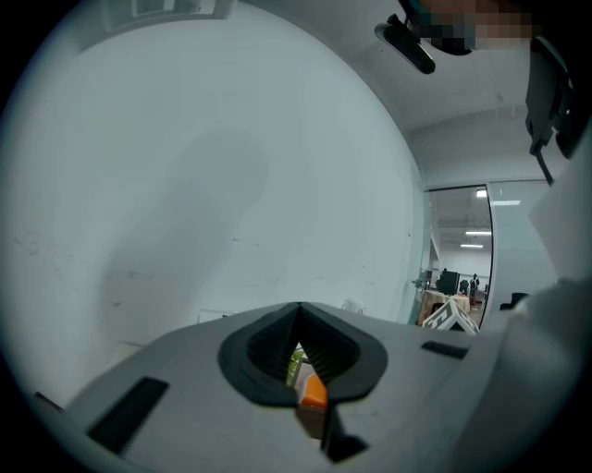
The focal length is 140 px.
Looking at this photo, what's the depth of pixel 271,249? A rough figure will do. 35 centimetres from the camera.
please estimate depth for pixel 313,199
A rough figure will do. The camera is 42 centimetres from pixel 313,199.
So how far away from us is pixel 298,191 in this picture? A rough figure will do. Roughly 39 centimetres from the viewpoint.
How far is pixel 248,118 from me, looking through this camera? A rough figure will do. About 31 centimetres.
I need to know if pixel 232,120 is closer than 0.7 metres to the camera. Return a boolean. true
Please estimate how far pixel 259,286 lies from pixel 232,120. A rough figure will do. Looks like 44 centimetres.
